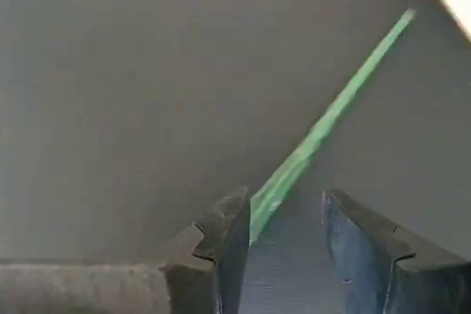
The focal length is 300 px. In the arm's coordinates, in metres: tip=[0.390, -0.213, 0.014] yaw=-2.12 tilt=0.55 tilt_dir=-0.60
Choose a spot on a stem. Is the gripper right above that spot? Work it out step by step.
Stem: pixel (270, 189)
Where the gripper would land: (284, 203)
Offset right in the picture: about -0.006 m
Offset up in the picture: about 0.007 m
Picture right, in the arm's axes = (cos(yaw), sin(yaw)) = (cos(-2.12), sin(-2.12)) = (-0.522, -0.853)
Picture up, in the arm's axes = (-sin(yaw), cos(yaw)) = (0.853, -0.522)
Move = offset right * picture right + offset up * picture up = -0.006 * (-0.522, -0.853) + 0.007 * (0.853, -0.522) = (0.009, 0.001) m
Target = tip + move = (0.390, -0.213) + (0.009, 0.001) = (0.399, -0.212) m
Length of the move = sqrt(0.009^2 + 0.001^2) = 0.009 m
Lined up (within 0.02 m)? 0.009 < 0.02, so yes
